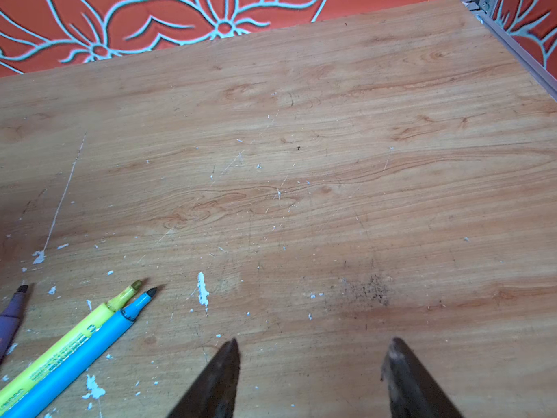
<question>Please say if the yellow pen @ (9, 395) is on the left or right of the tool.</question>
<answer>Left.</answer>
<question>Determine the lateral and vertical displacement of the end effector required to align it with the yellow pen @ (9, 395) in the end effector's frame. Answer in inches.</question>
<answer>Left by 8.0 inches / down by 4.2 inches.</answer>
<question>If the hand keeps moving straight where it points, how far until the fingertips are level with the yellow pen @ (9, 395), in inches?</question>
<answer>About 1.9 inches.</answer>
